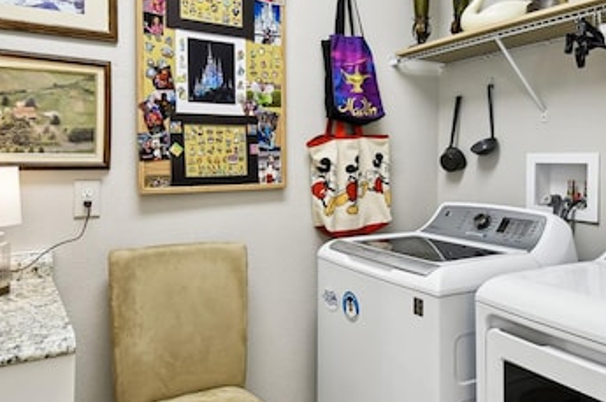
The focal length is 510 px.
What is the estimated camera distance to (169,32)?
1726 millimetres

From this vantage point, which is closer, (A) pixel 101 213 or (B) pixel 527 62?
(A) pixel 101 213

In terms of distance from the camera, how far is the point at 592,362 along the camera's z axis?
1076 mm

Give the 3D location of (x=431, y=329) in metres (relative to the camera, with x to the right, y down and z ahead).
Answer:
(0.34, 0.34, 1.39)

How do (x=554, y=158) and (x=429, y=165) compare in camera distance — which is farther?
(x=429, y=165)

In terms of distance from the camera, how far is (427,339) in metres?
1.40

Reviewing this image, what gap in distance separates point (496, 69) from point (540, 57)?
20 cm

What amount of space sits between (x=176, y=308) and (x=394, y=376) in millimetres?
729

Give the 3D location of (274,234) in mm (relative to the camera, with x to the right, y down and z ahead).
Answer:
(-108, 124, 2010)

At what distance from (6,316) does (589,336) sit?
1255mm

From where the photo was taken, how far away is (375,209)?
6.96ft

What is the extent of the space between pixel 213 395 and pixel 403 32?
5.53ft

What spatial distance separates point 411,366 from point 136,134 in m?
1.13

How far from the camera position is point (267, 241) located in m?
2.00

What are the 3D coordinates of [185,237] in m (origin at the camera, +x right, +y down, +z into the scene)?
(-0.42, 0.12, 1.83)

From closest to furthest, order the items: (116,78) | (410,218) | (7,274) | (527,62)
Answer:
(7,274), (116,78), (527,62), (410,218)

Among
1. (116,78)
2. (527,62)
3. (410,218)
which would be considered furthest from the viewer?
(410,218)

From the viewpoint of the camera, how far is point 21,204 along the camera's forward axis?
5.11ft

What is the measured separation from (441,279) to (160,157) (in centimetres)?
100

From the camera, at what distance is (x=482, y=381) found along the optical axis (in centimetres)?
133

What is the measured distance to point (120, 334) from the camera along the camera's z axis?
1643 mm

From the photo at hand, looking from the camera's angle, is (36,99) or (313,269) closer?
(36,99)

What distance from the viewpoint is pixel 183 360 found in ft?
5.69
